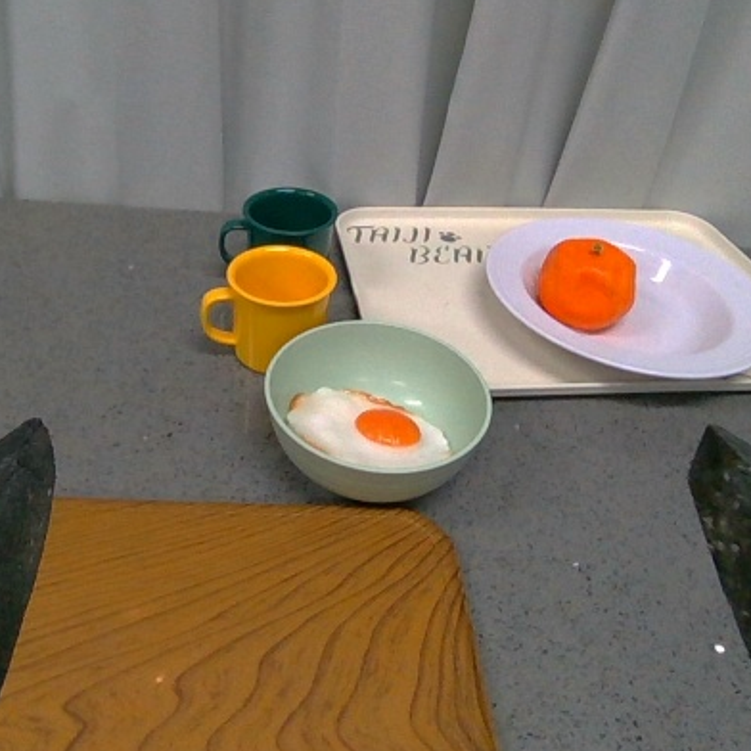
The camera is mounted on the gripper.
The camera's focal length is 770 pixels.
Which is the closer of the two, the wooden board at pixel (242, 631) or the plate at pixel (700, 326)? the wooden board
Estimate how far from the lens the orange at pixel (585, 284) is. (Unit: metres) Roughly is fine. 0.58 metres
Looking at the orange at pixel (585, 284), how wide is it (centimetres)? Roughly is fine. 7 centimetres
